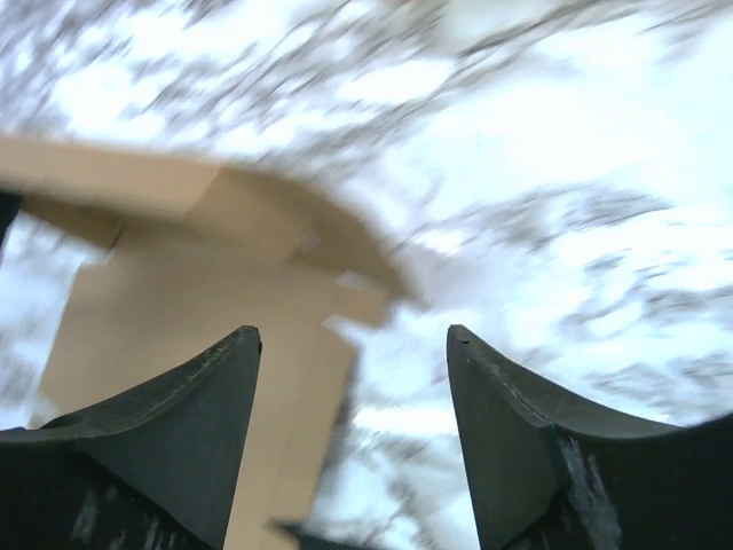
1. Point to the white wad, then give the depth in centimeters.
Can't see any white wad.
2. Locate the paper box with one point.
(183, 309)
